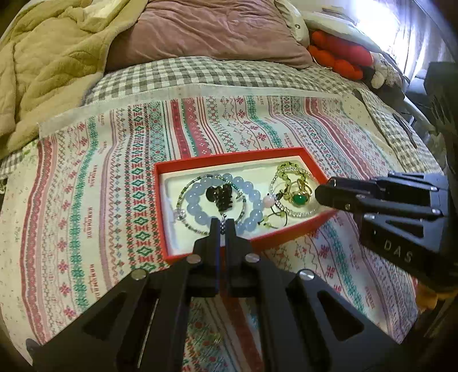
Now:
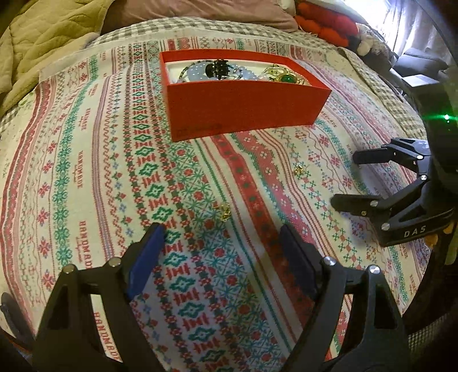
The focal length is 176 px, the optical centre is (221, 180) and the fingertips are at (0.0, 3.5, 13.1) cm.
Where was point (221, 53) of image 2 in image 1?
[225, 157]
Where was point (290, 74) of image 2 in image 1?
[301, 178]
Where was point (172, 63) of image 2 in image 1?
[170, 175]
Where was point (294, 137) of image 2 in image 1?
[293, 256]
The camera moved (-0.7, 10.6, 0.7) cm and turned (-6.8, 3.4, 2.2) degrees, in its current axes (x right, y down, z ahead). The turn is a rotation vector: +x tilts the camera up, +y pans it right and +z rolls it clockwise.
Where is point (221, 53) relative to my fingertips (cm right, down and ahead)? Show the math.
In image 1: (225, 157)
Lens distortion: too large to triangulate
Estimated depth ≈ 16.8 cm
Right of the camera ≈ -0.1 cm
Down from the camera ≈ -15.0 cm
Offset = (right, down, depth) - fingertips = (-0.1, -15.0, 16.8) - (0.0, 3.5, 13.1) = (-0.1, -18.5, 3.7) cm
Would closing now pinch that exact spot? no
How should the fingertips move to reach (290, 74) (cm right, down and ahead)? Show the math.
In image 1: (301, 178)
Lens distortion: too large to triangulate
Estimated depth ≈ 16.0 cm
Right of the camera ≈ 7.7 cm
Down from the camera ≈ -11.8 cm
Offset = (right, down, depth) - fingertips = (7.7, -11.8, 16.0) - (0.0, 3.5, 13.1) = (7.7, -15.3, 2.9) cm
Would closing now pinch that exact spot? no
